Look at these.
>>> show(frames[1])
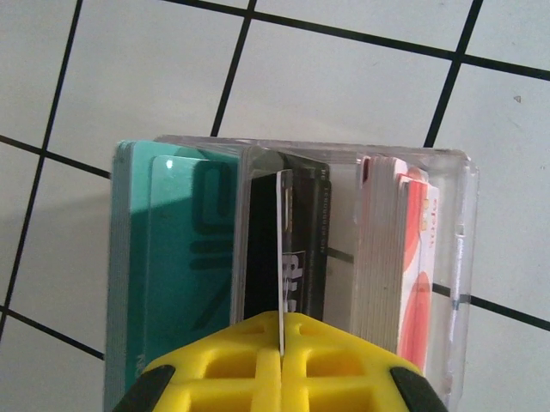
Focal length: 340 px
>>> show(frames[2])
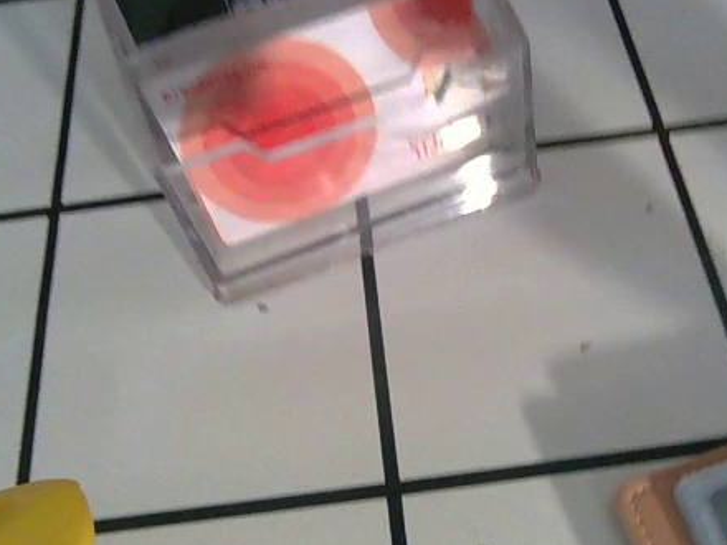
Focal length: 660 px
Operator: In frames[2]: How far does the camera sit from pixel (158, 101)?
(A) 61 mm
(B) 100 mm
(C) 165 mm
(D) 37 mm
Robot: C
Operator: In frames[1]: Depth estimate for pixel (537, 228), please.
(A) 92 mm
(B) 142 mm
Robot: B
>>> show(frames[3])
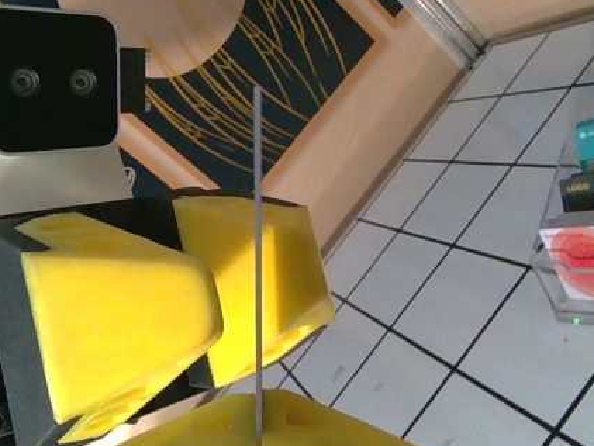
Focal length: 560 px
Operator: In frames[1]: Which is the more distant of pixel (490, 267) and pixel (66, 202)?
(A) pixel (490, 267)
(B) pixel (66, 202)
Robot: B
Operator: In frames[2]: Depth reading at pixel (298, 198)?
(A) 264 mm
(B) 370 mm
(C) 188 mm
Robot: C
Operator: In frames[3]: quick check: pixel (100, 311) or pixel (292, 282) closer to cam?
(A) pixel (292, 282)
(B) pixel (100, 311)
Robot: B
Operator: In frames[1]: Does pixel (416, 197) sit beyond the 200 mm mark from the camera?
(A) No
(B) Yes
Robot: A
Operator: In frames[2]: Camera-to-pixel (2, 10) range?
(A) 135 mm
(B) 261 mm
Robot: B
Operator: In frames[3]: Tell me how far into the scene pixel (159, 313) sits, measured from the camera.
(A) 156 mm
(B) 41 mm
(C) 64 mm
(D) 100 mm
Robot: D
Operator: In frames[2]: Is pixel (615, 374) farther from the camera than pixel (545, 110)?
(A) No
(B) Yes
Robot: A
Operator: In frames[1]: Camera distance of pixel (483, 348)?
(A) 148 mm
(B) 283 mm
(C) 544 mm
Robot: A
